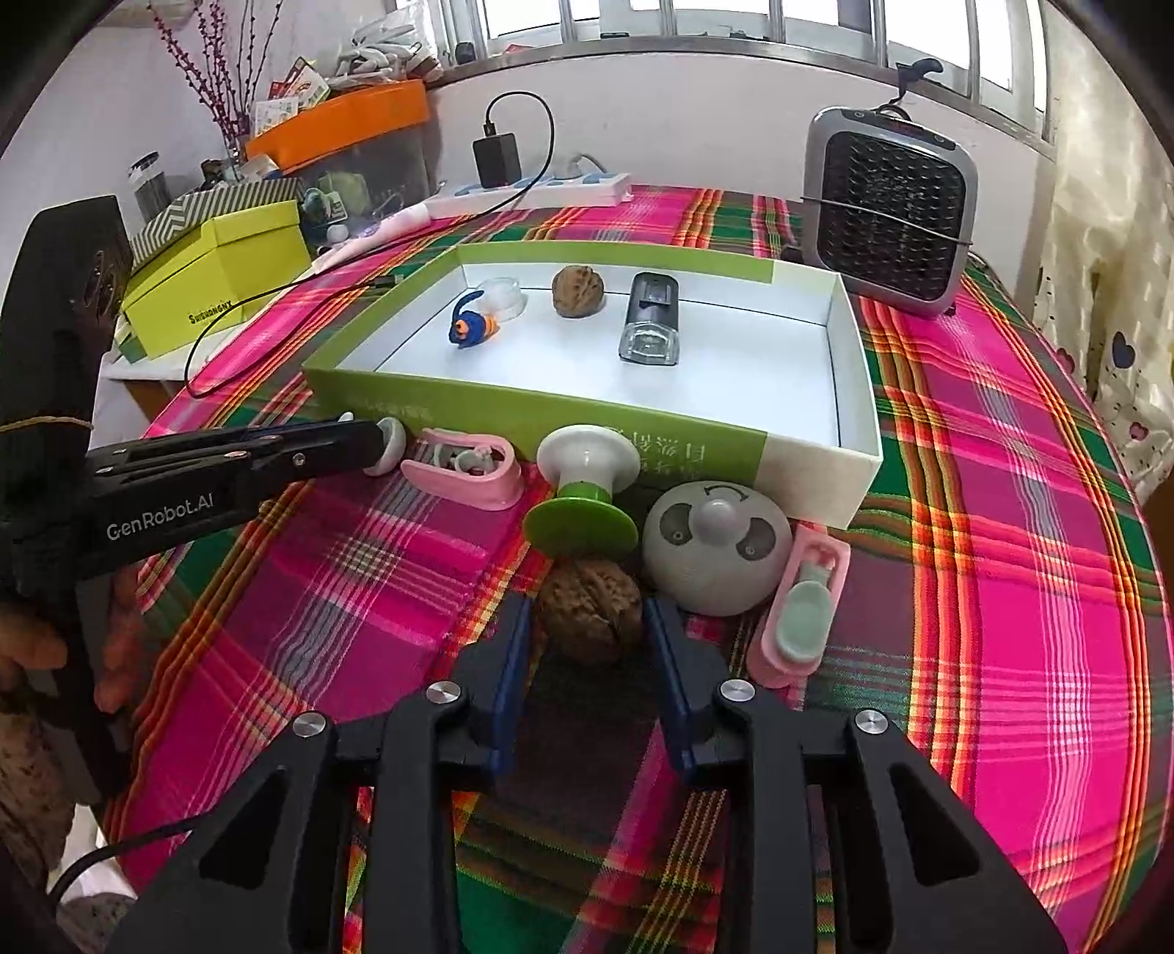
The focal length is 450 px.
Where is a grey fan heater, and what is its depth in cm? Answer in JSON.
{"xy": [890, 194], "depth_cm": 17.8}
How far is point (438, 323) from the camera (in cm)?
25.5
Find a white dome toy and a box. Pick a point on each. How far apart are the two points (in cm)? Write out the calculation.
White dome toy: pixel (715, 541), depth ≈ 12.1 cm
Box: pixel (768, 402), depth ≈ 18.0 cm
Gap across the image ≈ 6.8 cm
Depth gap = 18.0 − 12.1 = 5.9 cm
Total distance = √(gap across the image² + depth gap²) = √(6.8² + 5.9²) = 9.0 cm
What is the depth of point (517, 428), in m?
0.15
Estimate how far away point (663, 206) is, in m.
0.40
